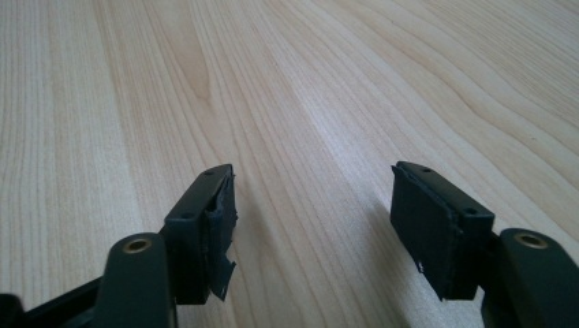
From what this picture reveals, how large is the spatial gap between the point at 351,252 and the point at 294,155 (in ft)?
0.144

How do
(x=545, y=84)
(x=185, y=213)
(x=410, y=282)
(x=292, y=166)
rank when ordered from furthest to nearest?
1. (x=545, y=84)
2. (x=292, y=166)
3. (x=410, y=282)
4. (x=185, y=213)

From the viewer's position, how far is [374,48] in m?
0.156

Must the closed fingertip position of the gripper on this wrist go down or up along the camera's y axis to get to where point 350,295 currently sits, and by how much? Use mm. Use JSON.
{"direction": "down", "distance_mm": 36}

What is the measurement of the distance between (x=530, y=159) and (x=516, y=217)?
1.15 inches

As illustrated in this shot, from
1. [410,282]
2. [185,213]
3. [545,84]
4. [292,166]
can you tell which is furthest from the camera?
[545,84]

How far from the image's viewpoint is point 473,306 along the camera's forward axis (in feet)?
0.282

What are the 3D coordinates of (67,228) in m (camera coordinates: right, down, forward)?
(-0.080, 0.024, 0.107)

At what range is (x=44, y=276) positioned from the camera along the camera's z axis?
0.098 meters

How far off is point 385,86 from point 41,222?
5.99 inches

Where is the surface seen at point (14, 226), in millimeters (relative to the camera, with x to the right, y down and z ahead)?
(-100, 23, 107)

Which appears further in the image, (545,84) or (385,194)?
(545,84)

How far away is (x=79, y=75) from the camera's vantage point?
0.147 meters

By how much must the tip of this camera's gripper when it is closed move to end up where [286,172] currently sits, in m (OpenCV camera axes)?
(-0.010, -0.003, 0.005)

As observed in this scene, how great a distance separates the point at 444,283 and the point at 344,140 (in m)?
0.070

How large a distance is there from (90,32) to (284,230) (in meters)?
0.158

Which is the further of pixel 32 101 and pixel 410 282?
pixel 32 101

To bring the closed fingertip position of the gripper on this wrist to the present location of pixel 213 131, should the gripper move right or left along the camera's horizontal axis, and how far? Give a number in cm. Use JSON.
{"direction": "left", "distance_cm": 4.1}

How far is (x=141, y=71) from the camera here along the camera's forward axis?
14.8 centimetres

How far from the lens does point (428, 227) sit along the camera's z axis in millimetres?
73

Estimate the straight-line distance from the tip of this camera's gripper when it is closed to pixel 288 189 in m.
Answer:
0.010

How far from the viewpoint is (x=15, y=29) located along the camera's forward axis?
0.167 metres

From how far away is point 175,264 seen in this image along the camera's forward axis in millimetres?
64

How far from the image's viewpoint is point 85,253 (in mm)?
102

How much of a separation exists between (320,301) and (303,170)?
0.048m

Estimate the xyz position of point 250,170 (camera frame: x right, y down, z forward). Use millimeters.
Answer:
(-15, 3, 118)
